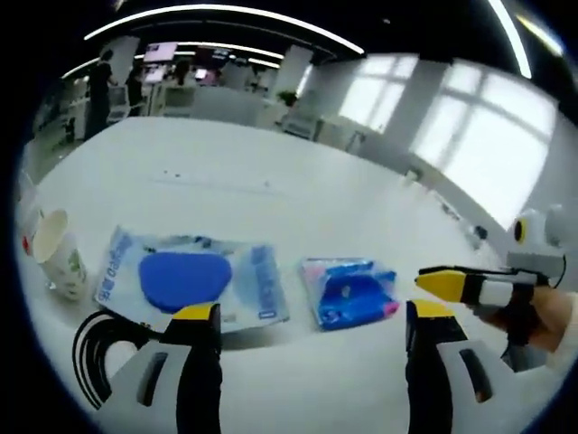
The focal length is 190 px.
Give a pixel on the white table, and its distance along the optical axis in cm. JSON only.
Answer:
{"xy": [271, 199], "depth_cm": 37.4}

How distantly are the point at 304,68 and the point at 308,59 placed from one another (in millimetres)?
329

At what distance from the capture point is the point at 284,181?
45.8 centimetres

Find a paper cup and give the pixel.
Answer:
[61, 253]

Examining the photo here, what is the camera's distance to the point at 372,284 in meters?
0.255

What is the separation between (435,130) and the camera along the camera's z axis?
75.99 inches

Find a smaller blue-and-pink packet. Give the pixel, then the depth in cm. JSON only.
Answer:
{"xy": [350, 291], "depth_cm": 24.2}

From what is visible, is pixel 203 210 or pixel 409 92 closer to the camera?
pixel 203 210

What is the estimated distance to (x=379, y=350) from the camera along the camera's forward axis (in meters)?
0.191

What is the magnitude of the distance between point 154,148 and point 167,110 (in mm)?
1945

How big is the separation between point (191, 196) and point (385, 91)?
3.621 m

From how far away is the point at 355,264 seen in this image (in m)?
0.302

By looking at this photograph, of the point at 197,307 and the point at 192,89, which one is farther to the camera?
the point at 192,89

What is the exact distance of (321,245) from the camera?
1.043 feet

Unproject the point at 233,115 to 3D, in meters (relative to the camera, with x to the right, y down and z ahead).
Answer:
(-0.470, -0.670, 0.997)

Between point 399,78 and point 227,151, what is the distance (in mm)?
3430

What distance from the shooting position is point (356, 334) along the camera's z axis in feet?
0.668

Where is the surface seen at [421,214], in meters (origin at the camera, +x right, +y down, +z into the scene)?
(0.463, -0.033, 0.691)

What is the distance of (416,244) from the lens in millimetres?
455

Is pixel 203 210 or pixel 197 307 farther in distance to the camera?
pixel 203 210

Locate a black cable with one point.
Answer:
(95, 348)
